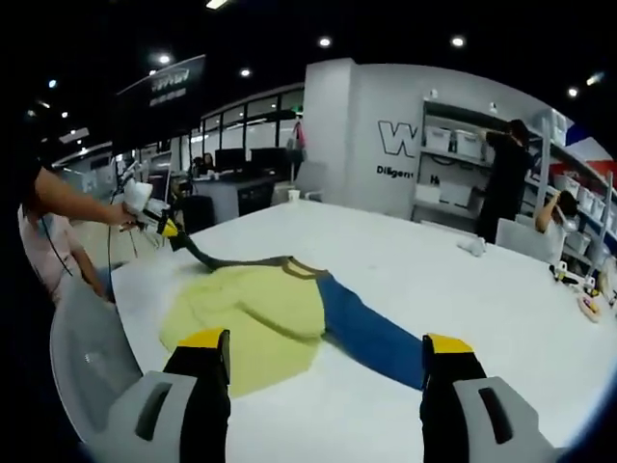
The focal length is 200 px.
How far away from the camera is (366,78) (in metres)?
2.13

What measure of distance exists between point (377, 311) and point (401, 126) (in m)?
2.59

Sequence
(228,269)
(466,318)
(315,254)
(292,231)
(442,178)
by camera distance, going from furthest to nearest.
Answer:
(442,178) > (292,231) > (315,254) > (228,269) > (466,318)

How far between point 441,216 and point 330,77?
2362 millimetres

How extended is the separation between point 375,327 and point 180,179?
5.18 metres

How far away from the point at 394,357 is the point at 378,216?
878 mm

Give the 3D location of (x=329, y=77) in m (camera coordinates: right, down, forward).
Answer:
(0.125, -2.255, 2.146)

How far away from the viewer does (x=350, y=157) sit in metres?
2.62

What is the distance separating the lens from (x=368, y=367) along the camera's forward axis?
0.28 m

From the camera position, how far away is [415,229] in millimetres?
937

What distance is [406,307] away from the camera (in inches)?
16.85

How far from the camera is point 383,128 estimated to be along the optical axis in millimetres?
2324

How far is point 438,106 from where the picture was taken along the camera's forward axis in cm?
152.8

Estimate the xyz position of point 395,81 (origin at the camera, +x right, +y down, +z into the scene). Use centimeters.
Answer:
(101.1, -214.0, 197.0)

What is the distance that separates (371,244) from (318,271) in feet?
0.94

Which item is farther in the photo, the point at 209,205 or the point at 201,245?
the point at 209,205

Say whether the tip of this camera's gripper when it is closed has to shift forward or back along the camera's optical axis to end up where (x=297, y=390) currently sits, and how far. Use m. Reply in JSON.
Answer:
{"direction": "forward", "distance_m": 0.117}

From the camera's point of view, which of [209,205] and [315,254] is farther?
[209,205]

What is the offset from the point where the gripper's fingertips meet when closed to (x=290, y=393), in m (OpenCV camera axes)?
(-0.055, 0.168, 0.111)

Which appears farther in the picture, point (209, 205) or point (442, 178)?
point (209, 205)

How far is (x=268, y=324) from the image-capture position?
14.11 inches

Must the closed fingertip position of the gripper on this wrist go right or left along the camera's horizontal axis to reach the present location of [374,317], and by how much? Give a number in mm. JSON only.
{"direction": "right", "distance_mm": 102}

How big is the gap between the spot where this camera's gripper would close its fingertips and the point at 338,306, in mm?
307

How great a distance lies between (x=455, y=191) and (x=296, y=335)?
7.501ft

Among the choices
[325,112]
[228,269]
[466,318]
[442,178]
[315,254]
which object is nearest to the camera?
[466,318]

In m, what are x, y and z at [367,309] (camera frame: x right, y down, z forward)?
(0.103, 0.147, 0.419)

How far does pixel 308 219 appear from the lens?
3.208 feet
